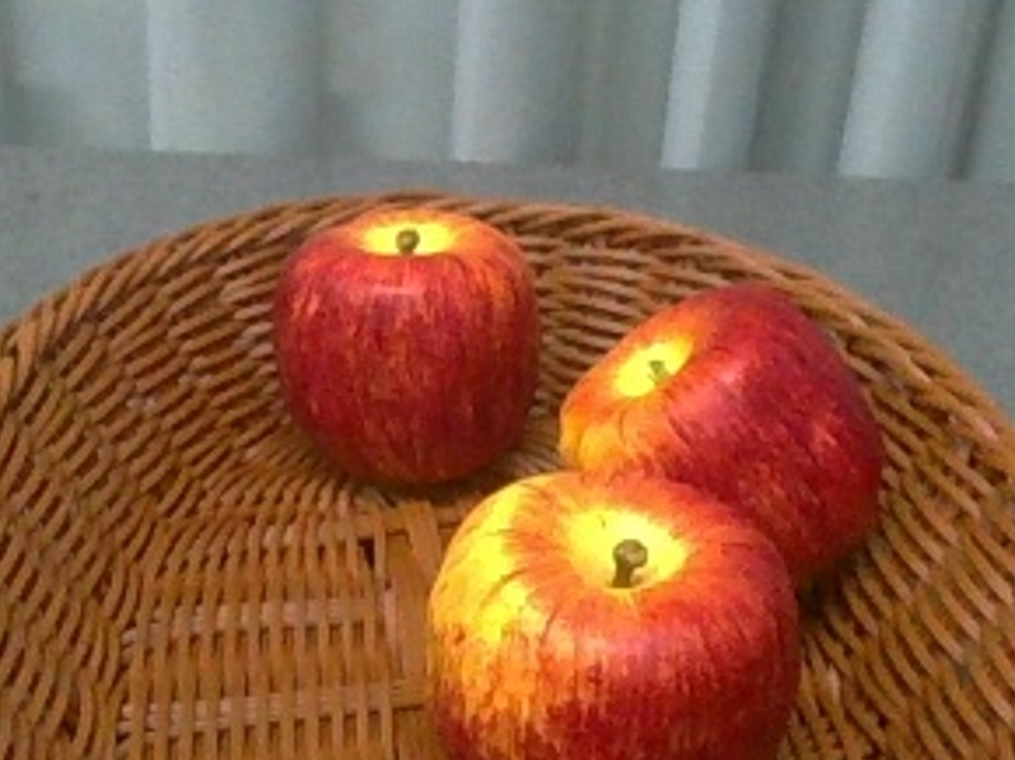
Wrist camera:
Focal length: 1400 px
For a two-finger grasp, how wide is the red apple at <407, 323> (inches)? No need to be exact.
Around 3 in
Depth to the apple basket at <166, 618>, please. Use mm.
Around 335 mm
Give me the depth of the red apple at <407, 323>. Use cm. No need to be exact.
Around 34 cm
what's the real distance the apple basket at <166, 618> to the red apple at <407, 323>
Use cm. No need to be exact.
Around 9 cm
